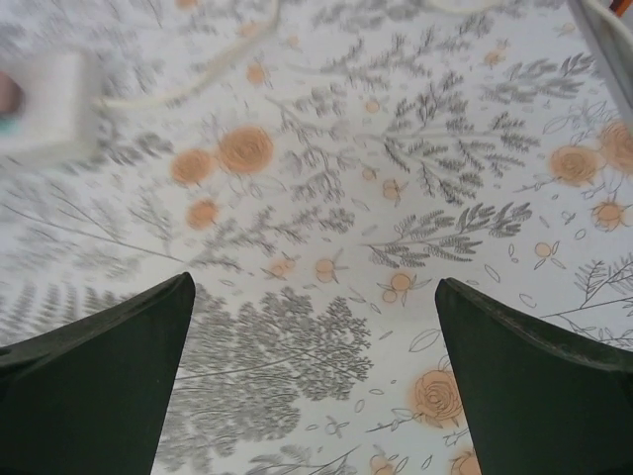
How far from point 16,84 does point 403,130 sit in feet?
0.892

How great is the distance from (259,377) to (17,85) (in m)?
0.262

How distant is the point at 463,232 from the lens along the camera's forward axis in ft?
0.809

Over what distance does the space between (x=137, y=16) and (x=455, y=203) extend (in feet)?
1.009

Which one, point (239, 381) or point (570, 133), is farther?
point (570, 133)

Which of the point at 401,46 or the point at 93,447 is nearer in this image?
the point at 93,447

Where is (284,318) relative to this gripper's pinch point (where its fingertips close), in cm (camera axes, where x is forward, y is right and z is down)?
(9.0, -1.9, 3.1)

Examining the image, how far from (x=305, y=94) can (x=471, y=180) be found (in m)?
0.135

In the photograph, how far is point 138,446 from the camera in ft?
0.348

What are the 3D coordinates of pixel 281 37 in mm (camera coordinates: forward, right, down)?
(311, -30, -160)

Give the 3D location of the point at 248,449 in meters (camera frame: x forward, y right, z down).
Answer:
(0.217, -0.039, 0.120)

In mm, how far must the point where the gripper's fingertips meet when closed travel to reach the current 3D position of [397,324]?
102

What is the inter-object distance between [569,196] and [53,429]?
28.1 cm

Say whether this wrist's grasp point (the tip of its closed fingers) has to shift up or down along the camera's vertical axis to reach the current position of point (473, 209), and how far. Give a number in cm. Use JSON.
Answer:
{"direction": "up", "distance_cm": 3.6}

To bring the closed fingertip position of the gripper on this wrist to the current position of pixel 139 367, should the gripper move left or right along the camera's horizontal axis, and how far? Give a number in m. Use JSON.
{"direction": "left", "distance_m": 0.047}

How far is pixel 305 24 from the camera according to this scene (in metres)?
0.313

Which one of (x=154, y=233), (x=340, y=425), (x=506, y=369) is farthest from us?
(x=154, y=233)

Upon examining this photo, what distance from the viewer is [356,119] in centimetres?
28.0

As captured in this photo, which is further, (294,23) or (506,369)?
(294,23)

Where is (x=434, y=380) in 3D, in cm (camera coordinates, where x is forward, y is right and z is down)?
(22.0, 6.6, 8.2)

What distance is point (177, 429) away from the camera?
0.224 metres

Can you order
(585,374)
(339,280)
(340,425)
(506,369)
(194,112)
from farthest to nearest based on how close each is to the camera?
(194,112), (339,280), (340,425), (506,369), (585,374)

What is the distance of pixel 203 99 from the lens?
29.8 cm

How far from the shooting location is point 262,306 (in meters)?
0.243

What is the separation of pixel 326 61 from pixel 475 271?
0.190m

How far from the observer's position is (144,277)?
256mm

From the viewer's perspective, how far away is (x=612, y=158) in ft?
0.830
